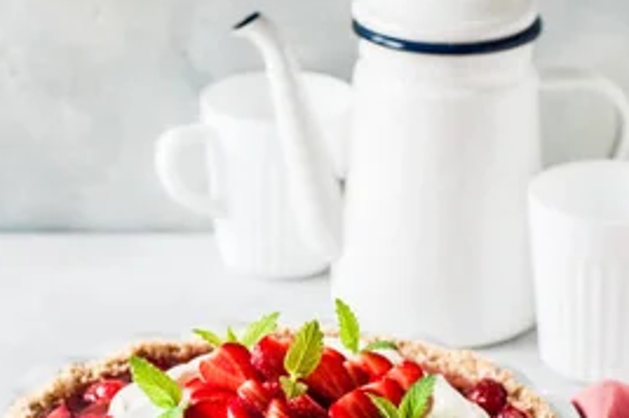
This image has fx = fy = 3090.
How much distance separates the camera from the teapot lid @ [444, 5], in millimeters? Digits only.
1536
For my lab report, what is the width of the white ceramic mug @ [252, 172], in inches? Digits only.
4.3
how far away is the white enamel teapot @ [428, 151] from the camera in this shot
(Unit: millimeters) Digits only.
1562
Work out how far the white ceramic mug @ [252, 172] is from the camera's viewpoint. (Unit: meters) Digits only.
1.664
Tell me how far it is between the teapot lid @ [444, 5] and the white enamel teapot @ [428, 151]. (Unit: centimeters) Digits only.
7.6
